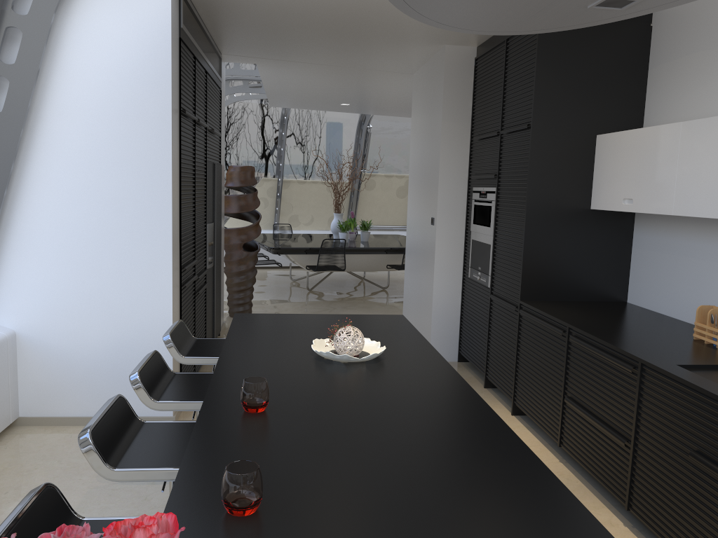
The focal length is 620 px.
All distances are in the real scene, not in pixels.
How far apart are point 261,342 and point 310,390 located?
750 mm

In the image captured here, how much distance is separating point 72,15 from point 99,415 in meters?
2.83

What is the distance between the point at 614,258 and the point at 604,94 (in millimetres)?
1159

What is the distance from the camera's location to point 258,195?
39.5 feet

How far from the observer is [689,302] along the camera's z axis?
151 inches

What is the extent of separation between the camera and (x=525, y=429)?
4279 mm

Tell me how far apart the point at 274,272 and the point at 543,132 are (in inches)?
312

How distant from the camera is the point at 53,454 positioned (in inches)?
144

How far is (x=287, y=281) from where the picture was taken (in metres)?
10.6

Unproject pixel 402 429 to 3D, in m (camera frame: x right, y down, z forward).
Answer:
(0.14, 0.51, 1.97)

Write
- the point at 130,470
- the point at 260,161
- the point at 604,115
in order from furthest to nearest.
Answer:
the point at 260,161
the point at 604,115
the point at 130,470

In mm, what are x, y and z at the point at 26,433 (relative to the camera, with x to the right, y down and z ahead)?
(-2097, 1041, 3920)

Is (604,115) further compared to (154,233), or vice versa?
(604,115)

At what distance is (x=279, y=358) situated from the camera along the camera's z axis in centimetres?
273

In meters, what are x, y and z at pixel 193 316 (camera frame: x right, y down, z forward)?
(-1.31, 0.38, 4.92)

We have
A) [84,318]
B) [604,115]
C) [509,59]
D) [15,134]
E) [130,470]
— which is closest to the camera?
[130,470]

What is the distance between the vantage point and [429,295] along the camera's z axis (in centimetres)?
596

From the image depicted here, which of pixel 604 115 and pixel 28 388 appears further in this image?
pixel 604 115

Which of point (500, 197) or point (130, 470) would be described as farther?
point (500, 197)

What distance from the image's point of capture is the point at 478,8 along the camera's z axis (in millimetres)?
1120

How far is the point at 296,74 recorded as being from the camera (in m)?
7.26

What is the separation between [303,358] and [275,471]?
1103 millimetres

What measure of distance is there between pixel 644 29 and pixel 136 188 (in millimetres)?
3575
